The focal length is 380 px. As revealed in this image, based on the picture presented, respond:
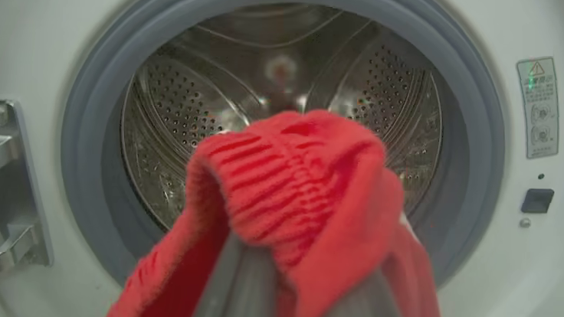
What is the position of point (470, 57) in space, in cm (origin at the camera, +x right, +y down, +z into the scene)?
(13.0, -6.9, 24.7)

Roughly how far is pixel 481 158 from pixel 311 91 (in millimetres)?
404

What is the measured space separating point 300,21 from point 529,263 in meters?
0.453

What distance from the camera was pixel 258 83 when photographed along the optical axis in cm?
64.9

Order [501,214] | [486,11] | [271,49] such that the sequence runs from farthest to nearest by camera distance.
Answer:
[271,49]
[501,214]
[486,11]

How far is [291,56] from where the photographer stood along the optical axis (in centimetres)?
62.8

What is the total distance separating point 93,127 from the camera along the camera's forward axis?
0.903 ft

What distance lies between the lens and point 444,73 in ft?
0.829

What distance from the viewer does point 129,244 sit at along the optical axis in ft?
1.104

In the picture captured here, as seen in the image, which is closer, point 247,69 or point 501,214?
point 501,214

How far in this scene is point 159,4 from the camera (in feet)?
0.773

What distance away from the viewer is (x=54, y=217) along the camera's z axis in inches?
12.33

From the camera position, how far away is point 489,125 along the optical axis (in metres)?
0.271

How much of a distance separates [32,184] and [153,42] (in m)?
0.147

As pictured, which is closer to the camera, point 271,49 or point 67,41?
point 67,41

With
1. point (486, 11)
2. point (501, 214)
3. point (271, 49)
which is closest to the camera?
point (486, 11)

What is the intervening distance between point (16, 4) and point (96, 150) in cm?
10.8

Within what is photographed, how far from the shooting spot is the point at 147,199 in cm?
41.1

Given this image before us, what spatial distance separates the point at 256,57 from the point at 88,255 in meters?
0.405

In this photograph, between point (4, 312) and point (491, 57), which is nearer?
point (491, 57)

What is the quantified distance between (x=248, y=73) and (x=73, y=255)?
0.400 metres

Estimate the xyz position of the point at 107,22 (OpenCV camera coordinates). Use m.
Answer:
(-0.113, -0.088, 0.244)

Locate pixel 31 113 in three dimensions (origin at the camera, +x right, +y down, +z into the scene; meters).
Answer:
(-0.176, -0.032, 0.273)
